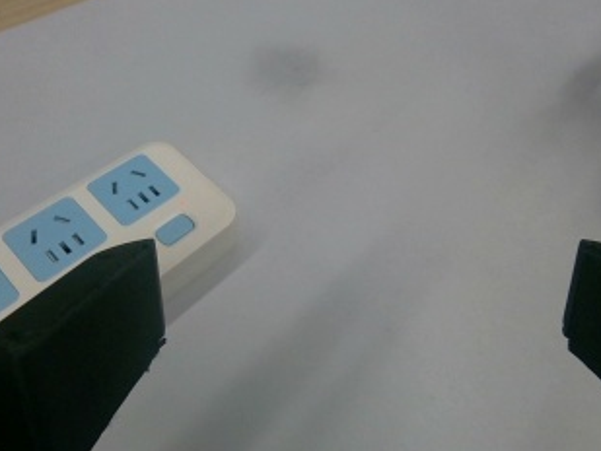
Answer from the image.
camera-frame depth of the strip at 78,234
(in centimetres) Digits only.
20.2
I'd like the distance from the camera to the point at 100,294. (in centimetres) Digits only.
6.9
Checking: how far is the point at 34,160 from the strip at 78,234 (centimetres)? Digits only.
8.9
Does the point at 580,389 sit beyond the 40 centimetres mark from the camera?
no
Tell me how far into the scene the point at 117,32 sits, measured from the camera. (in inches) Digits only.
12.8
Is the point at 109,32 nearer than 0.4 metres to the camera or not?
yes
